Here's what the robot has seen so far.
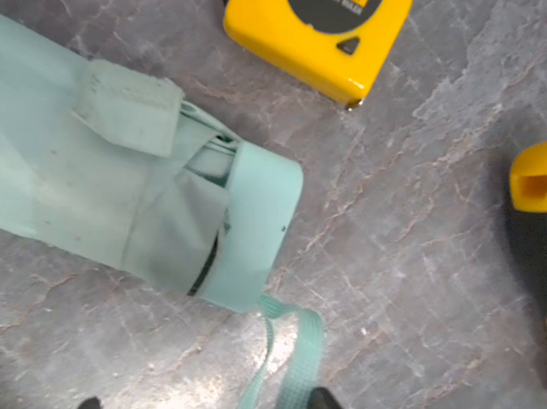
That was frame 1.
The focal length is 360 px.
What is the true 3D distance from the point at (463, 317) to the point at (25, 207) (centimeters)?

18.3 cm.

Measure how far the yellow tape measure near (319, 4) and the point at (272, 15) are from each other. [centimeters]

1.6 cm.

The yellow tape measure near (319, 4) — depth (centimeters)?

13.2 cm.

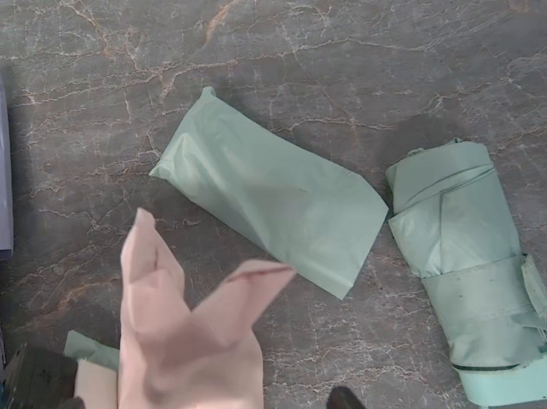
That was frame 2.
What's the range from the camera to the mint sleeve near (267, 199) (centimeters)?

28.1 cm.

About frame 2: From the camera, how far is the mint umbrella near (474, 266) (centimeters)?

25.6 cm.

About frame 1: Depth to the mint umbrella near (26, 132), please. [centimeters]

9.8 cm.

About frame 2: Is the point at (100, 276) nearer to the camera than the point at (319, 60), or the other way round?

The point at (100, 276).

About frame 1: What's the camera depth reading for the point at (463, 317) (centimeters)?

17.8 cm.

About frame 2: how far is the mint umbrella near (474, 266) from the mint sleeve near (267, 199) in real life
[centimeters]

13.7 cm.

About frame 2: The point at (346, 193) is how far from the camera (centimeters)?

28.6 cm.

